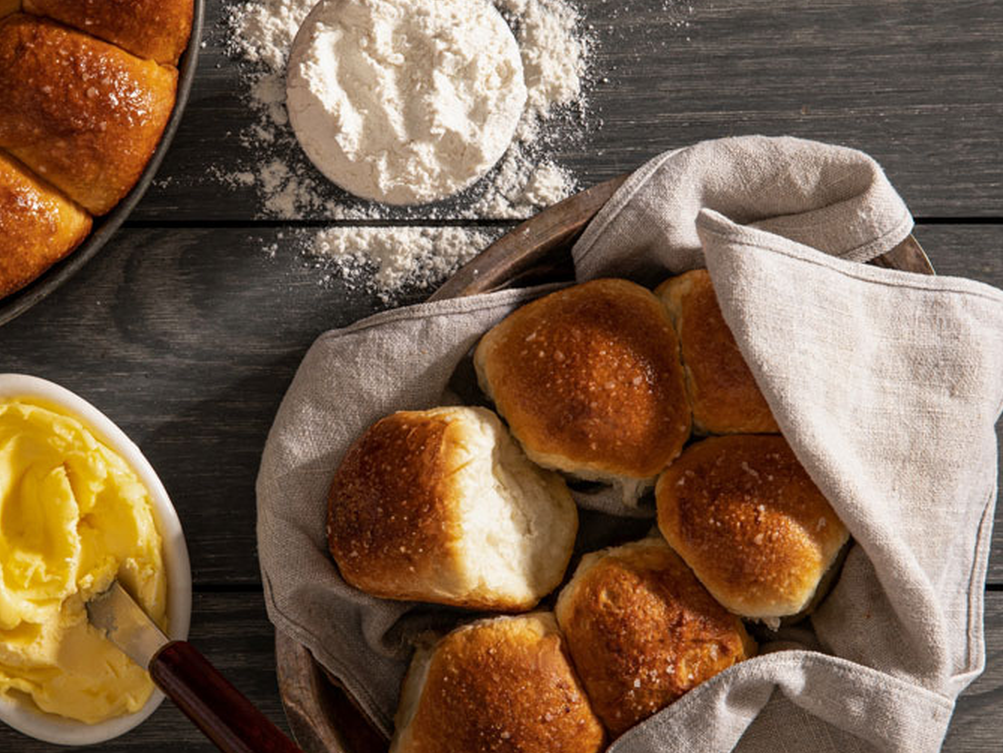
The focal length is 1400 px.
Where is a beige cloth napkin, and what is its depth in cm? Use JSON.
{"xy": [834, 408], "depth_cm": 43.5}
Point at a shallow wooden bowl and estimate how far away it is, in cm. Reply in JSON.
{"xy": [368, 747], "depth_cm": 48.1}
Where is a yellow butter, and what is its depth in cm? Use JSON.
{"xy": [35, 555], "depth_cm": 48.1}
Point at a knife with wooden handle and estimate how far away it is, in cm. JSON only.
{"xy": [221, 711], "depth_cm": 43.5}
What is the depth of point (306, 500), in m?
0.466
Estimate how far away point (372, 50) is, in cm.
47.9
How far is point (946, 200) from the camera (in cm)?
50.0
